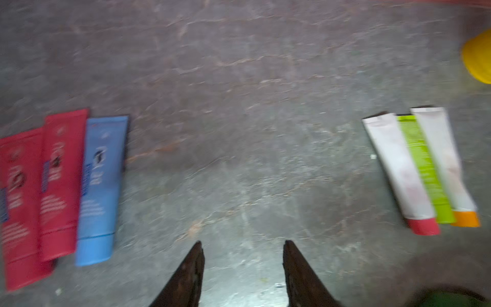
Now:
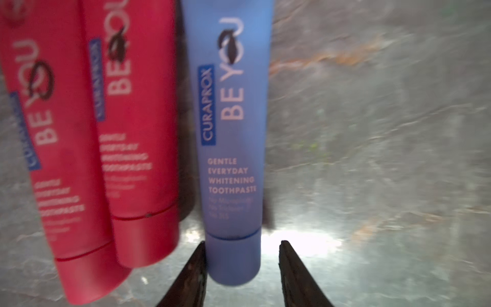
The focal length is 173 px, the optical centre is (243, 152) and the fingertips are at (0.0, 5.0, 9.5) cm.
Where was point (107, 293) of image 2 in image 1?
[33, 280]
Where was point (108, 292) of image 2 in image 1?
[34, 280]
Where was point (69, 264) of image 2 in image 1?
[14, 264]
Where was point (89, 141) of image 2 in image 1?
[37, 202]
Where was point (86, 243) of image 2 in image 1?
[26, 251]
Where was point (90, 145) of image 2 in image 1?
[37, 204]
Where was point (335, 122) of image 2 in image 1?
[166, 174]
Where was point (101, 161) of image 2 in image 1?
[40, 209]
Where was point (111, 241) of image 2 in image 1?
[40, 251]
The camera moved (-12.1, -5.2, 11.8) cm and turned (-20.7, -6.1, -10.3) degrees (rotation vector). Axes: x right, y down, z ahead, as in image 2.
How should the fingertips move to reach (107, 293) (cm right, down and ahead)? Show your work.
Match in image 1: (33, 280)
Lens distortion: small
With the camera's turn undone = (33, 280) rotated by (20.7, 6.1, 10.3) degrees = (86, 166)
Parallax in y = 166 - 293 = -127 px
Pixels from centre = 166 - 152 = 14 px
Depth = (focal length * move down - pixels from centre * move ahead) / parallax = (173 * (-5.2) - 14 * 11.8) / (-127) = (-899.6 - 165.2) / (-127) = -1064.8 / (-127) = 8.4 cm
Right of the camera ~ -6.6 cm
Down from the camera ~ 6.4 cm
From the fingertips = (right, down, depth) - fingertips = (-6.6, 6.4, 8.4) - (0.0, 5.0, 9.5) = (-6.6, 1.4, -1.1) cm
Would the fingertips close on that exact spot? no
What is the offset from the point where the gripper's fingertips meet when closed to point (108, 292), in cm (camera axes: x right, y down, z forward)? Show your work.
Match in image 1: (34, 280)
Lens distortion: small
With the camera's turn undone = (34, 280) rotated by (20.7, 6.1, 10.3) degrees = (86, 166)
Parallax in y = 166 - 292 = -126 px
Pixels from centre = 166 - 152 = 14 px
Depth = (focal length * move down - pixels from centre * move ahead) / parallax = (173 * (-5.2) - 14 * 11.8) / (-126) = (-899.6 - 165.2) / (-126) = -1064.8 / (-126) = 8.5 cm
Right of the camera ~ -6.7 cm
Down from the camera ~ 6.5 cm
From the fingertips = (right, down, depth) - fingertips = (-6.7, 6.5, 8.5) - (0.0, 5.0, 9.5) = (-6.7, 1.5, -1.0) cm
Would the fingertips close on that exact spot? no
